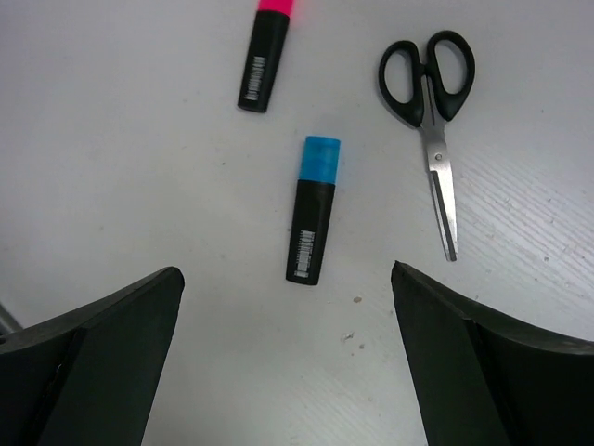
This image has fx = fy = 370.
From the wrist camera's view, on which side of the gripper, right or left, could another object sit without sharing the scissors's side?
left
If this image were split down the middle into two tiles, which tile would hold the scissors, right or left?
right
